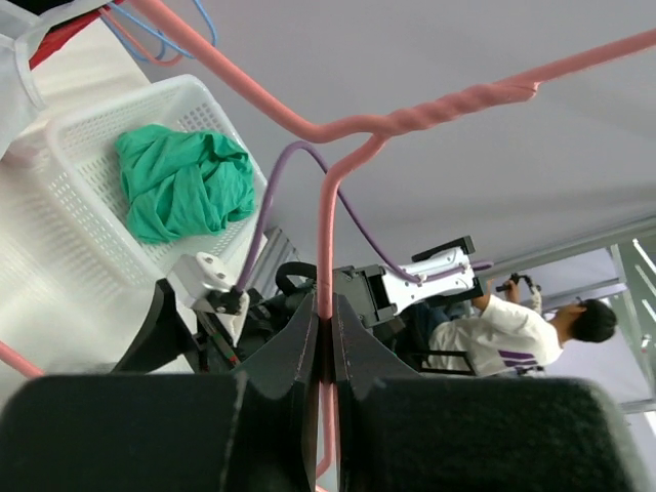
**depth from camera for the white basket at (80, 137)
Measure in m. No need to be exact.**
Approximately 0.51 metres.

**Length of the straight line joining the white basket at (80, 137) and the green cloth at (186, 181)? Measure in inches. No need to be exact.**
Approximately 6 inches.

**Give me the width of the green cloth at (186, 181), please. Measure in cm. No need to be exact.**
Approximately 21 centimetres.

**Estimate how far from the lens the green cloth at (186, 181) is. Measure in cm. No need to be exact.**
Approximately 60 centimetres.

